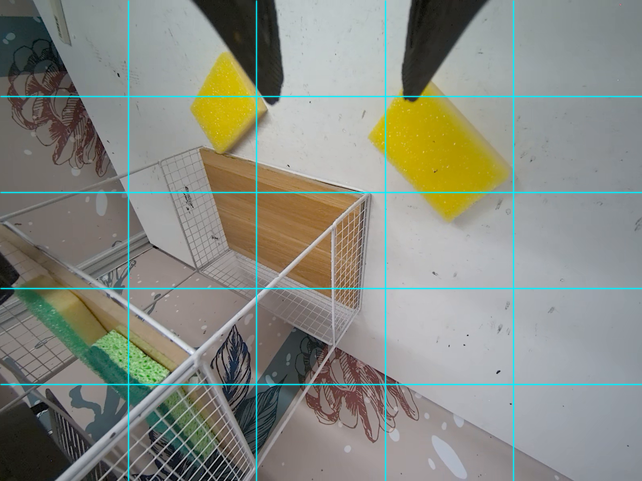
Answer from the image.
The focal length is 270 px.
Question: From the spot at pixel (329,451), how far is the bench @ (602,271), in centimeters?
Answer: Roughly 45.4 cm.

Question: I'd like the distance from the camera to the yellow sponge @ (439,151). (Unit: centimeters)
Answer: Close to 23.6 cm.

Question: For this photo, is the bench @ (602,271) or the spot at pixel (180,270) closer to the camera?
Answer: The bench @ (602,271).

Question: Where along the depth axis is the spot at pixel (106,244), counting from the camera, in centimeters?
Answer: Somewhere near 81.7 cm.

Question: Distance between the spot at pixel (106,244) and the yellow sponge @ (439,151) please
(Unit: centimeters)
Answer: Roughly 91.7 cm in a straight line.

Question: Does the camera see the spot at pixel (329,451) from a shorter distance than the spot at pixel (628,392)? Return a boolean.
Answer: false

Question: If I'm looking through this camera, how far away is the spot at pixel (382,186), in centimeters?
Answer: Its depth is about 31.2 cm.

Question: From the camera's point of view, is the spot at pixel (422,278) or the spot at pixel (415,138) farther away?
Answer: The spot at pixel (422,278) sits farther back.

